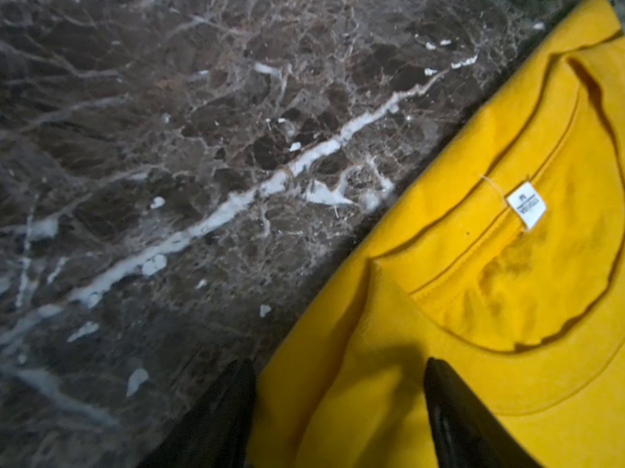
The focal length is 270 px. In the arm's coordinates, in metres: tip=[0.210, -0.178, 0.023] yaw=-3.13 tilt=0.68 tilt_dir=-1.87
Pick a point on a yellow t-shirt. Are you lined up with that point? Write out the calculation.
Yellow t-shirt: pixel (578, 316)
Spot straight below the gripper: (339, 371)
Gap right in the image: about 0.105 m
Gap up in the image: about 0.013 m
Image right, in the arm's axes = (cos(yaw), sin(yaw)) = (cos(-3.13), sin(-3.13)) = (-1.000, -0.012)
Image up, in the arm's axes = (-sin(yaw), cos(yaw)) = (0.012, -1.000)
Move = gap right * image right + gap up * image up = 0.105 * (-1.000, -0.012) + 0.013 * (0.012, -1.000) = (-0.105, -0.014) m
New position = tip + move = (0.210, -0.178) + (-0.105, -0.014) = (0.105, -0.192) m
Length of the move = sqrt((-0.105)^2 + (-0.014)^2) = 0.106 m
Lined up (within 0.02 m)? 0.106 >= 0.02, so no
